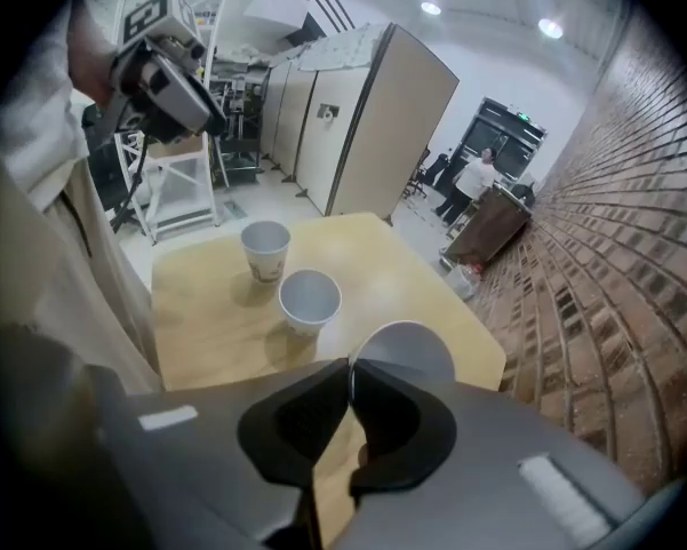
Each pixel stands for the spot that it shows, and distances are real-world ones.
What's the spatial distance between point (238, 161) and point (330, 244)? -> About 2.19 m.
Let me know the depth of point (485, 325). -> About 0.61 m.
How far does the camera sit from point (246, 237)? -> About 0.24 m.
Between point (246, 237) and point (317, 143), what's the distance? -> About 1.80 m.
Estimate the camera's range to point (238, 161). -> About 1.67 m.
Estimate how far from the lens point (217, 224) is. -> About 1.28 m.
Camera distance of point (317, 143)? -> About 1.50 m.
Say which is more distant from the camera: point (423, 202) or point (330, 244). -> Point (423, 202).
